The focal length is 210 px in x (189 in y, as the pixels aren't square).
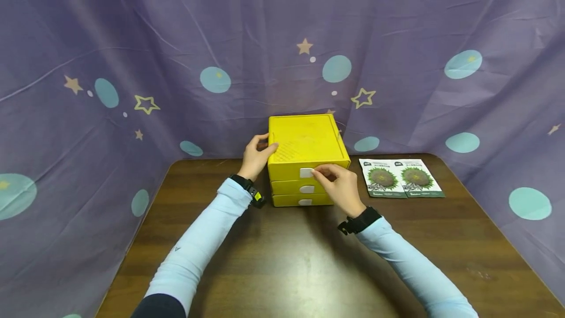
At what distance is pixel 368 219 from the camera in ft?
1.270

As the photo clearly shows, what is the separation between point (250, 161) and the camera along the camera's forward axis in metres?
0.467

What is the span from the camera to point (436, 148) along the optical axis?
733 mm

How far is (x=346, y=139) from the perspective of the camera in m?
0.701

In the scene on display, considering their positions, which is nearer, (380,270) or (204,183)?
(380,270)

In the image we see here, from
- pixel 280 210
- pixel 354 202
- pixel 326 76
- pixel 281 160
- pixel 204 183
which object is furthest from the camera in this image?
pixel 204 183

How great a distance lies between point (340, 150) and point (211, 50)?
0.387 m

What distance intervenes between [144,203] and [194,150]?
0.245 meters

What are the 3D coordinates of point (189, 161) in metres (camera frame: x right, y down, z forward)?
(-0.335, 0.009, 0.783)

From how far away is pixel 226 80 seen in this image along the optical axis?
511 mm

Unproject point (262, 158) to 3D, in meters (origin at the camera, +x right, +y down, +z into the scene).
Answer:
(-0.037, -0.001, 0.473)

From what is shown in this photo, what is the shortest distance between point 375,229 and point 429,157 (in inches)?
21.55

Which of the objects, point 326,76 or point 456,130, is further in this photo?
point 456,130

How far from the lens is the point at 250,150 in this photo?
487 mm

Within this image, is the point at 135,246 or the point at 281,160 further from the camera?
the point at 135,246

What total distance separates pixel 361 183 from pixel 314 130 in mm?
280

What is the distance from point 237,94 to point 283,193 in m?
0.319

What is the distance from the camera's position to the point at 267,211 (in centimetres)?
61.5

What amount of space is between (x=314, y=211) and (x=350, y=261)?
0.165 metres

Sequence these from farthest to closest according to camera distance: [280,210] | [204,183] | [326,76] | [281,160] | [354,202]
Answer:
[204,183] > [280,210] > [326,76] > [281,160] > [354,202]

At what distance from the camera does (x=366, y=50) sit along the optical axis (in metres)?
0.465

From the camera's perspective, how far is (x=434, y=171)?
0.699 meters

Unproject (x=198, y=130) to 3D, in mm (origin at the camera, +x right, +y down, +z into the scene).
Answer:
(-264, -105, 680)
